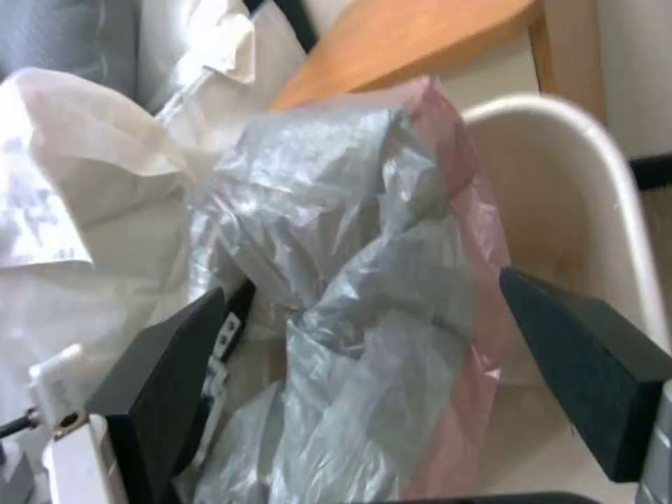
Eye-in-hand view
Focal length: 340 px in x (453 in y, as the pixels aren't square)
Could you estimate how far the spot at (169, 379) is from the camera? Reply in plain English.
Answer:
Looking through the camera, the spot at (169, 379) is about 9.0 centimeters away.
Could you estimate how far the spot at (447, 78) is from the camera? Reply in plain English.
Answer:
Looking through the camera, the spot at (447, 78) is about 33.3 centimeters away.
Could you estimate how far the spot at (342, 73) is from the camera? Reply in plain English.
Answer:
Looking through the camera, the spot at (342, 73) is about 43.4 centimeters away.
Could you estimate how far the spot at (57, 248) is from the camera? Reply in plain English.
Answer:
Looking through the camera, the spot at (57, 248) is about 33.1 centimeters away.
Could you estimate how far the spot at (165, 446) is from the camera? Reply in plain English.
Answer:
Looking through the camera, the spot at (165, 446) is about 8.5 centimeters away.
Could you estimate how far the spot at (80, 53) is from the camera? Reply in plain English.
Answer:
Looking through the camera, the spot at (80, 53) is about 49.9 centimeters away.
